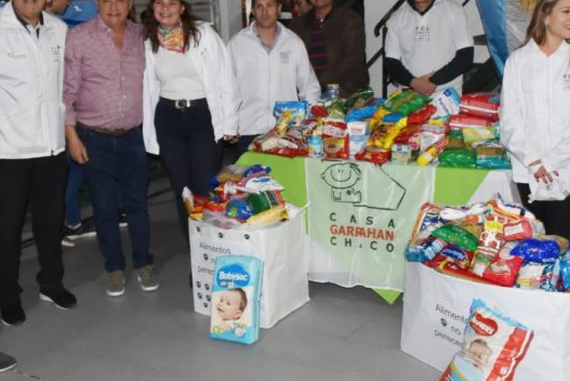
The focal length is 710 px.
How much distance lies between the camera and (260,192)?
10.7ft

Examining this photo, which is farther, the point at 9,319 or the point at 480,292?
the point at 9,319

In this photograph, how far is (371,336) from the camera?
3177mm

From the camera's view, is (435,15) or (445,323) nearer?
(445,323)

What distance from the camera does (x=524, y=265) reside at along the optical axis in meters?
2.44

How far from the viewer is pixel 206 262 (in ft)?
11.0

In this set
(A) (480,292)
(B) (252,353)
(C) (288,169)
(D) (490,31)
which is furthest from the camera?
(D) (490,31)

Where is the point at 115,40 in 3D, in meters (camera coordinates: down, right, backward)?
(-0.75, -0.85, -3.51)

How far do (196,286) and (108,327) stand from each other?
1.49 feet

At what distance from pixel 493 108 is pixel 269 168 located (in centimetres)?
110

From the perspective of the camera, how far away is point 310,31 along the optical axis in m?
4.47

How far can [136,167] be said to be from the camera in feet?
12.3

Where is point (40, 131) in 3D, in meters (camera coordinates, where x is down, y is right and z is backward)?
(-0.27, -1.11, -3.20)

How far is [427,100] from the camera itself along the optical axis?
3.56 metres

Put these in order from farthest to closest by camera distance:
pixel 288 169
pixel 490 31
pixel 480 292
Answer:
pixel 490 31, pixel 288 169, pixel 480 292

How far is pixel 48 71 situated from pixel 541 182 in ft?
7.25

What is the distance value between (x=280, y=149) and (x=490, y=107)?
3.44ft

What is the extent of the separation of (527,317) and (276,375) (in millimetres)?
1017

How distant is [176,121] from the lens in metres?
3.54

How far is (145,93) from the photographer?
3561 mm

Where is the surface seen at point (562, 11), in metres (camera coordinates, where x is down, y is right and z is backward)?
(-0.70, 1.09, -2.76)

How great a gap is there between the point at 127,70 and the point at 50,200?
0.74 meters

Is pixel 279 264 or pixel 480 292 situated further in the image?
pixel 279 264
